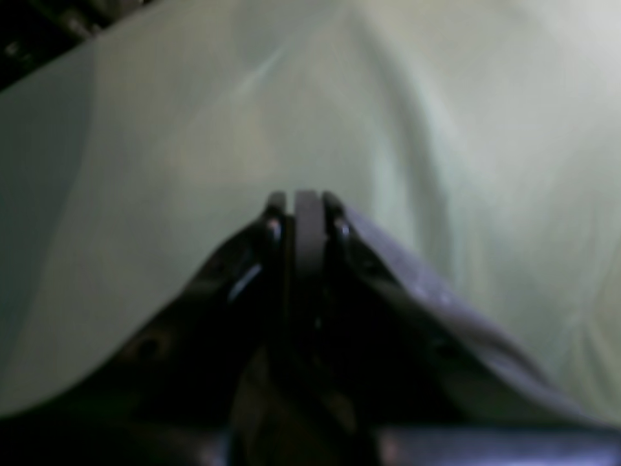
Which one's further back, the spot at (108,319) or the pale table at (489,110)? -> pale table at (489,110)
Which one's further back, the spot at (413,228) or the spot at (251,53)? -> spot at (251,53)
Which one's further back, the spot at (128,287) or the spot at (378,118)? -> spot at (378,118)
